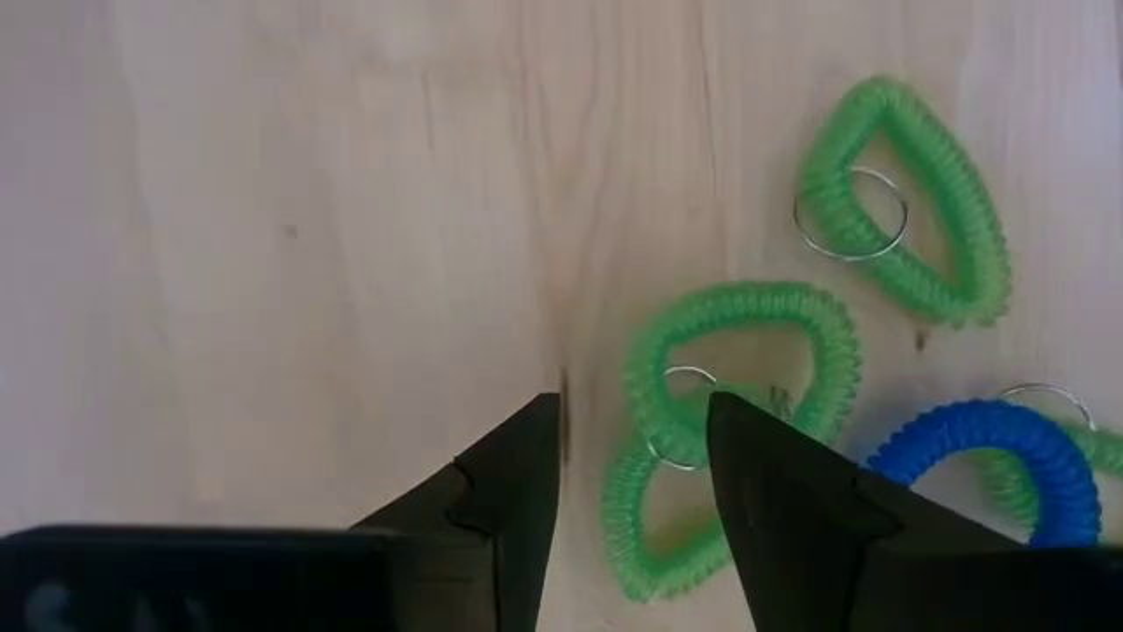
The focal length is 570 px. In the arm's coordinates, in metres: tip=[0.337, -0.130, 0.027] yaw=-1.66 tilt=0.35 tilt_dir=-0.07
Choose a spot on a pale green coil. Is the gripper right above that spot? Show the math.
Pale green coil: at (883, 106)
Spot straight below the gripper: (609, 399)
Gap right in the image ≈ 0.062 m
Gap up in the image ≈ 0.068 m
Image right, in the arm's axes = (cos(yaw), sin(yaw)) = (cos(-1.66), sin(-1.66)) = (-0.089, -0.996)
Image up, in the arm's axes = (-sin(yaw), cos(yaw)) = (0.996, -0.089)
Move = gap right × image right + gap up × image up = 0.062 × (-0.089, -0.996) + 0.068 × (0.996, -0.089) = (0.062, -0.068) m
New position = tip + move = (0.337, -0.130) + (0.062, -0.068) = (0.399, -0.198) m
Distance to move = √(0.062² + (-0.068)²) = 0.092 m
Lined up (within 0.02 m)? 0.092 ≥ 0.02, so no
